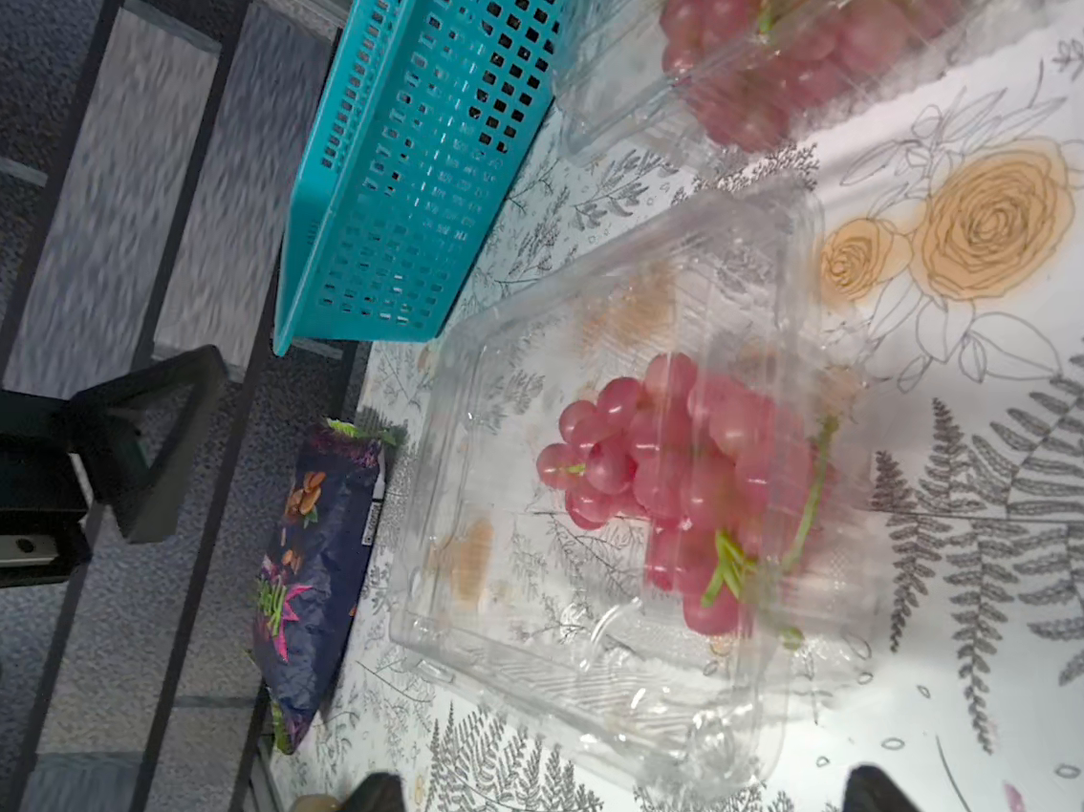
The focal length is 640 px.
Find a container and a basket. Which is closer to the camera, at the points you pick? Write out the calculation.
Container: at (539, 616), depth ≈ 29.8 cm
Basket: at (437, 87), depth ≈ 38.2 cm
Compare the depths: 29.8 < 38.2
Answer: container
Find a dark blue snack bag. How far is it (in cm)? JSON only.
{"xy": [315, 561], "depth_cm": 50.4}
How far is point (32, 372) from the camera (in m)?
0.570
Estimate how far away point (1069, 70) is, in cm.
15.9
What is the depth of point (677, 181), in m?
0.287
